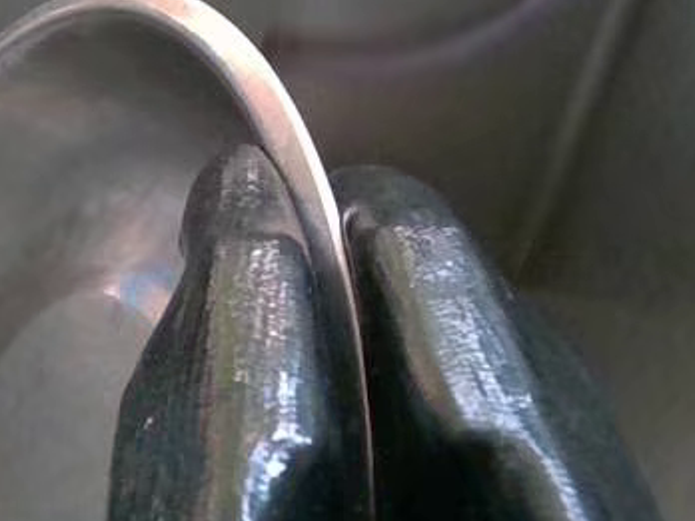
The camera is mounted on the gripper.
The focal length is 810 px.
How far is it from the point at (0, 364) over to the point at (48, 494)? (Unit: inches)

About 1.5 inches.

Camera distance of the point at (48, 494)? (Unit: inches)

6.4 inches, roughly.

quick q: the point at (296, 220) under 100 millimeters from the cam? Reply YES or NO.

YES.

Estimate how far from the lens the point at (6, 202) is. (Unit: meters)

It's about 0.179 meters away.

